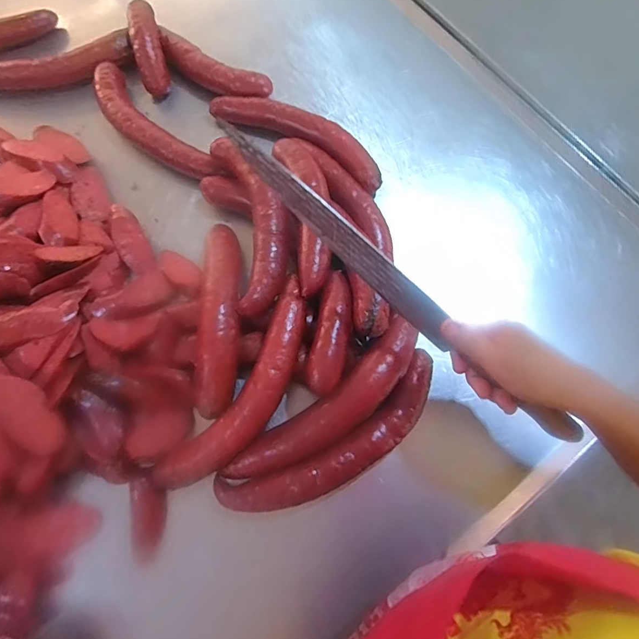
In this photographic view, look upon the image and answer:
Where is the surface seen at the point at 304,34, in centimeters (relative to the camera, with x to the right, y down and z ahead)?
(-2.3, -45.5, 62.2)

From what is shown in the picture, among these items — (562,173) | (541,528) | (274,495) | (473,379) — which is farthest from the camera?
(541,528)

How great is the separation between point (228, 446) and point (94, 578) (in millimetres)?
184

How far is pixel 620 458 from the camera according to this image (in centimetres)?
34.1

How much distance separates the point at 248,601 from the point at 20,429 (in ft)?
1.039

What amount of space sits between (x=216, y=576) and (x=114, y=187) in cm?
49.8

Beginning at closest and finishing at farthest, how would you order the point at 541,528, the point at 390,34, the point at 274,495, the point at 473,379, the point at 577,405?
the point at 577,405 < the point at 473,379 < the point at 274,495 < the point at 390,34 < the point at 541,528

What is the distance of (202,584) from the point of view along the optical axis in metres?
0.495

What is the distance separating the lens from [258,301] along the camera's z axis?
1.403 ft

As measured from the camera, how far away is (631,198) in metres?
0.524

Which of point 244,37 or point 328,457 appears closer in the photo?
point 328,457

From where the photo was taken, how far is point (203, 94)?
1.957 ft

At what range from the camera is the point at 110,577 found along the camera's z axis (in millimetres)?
445

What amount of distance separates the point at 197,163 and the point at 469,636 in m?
0.530

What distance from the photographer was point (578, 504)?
46.70 inches

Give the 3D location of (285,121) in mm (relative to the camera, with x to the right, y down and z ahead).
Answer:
(-45, -271, 543)

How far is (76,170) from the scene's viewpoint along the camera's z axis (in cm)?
53.6

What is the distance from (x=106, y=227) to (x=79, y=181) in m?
0.085

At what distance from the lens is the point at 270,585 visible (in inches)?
20.91

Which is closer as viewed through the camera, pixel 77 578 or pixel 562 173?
pixel 77 578

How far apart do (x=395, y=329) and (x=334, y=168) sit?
22.4cm

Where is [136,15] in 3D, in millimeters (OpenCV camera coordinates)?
(-260, -435, 564)

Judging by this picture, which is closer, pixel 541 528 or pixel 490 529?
pixel 490 529
